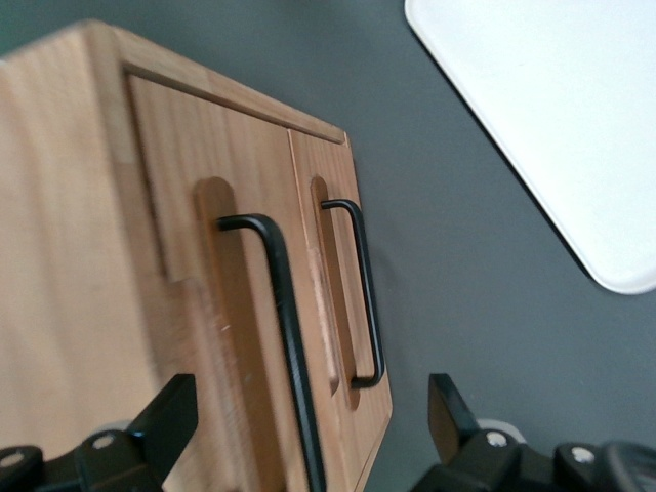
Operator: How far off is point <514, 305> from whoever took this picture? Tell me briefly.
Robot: The camera is separated from point <514, 305> by 41.9 centimetres.
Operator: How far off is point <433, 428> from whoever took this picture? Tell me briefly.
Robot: The camera is separated from point <433, 428> by 13.0 centimetres.
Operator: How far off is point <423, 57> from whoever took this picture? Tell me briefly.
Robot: The camera is separated from point <423, 57> by 41.1 centimetres.
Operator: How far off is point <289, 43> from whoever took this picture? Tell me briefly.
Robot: The camera is separated from point <289, 43> by 45.7 centimetres.
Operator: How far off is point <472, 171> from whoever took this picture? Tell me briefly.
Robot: The camera is separated from point <472, 171> by 41.3 centimetres.
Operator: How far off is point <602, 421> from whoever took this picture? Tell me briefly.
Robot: The camera is separated from point <602, 421> by 40.6 centimetres.
